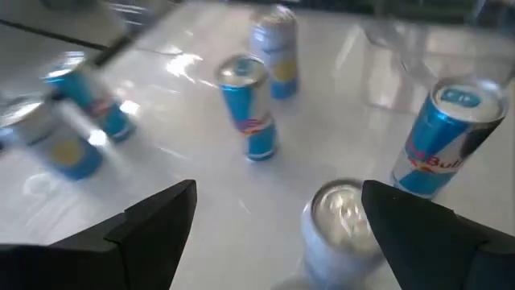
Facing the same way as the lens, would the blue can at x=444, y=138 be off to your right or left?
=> right
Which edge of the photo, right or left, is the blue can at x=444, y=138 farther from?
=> left
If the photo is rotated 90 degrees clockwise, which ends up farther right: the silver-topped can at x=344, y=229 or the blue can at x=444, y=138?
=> the blue can
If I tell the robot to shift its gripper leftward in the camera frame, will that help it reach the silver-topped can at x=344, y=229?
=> no
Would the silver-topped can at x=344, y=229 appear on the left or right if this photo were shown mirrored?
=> left
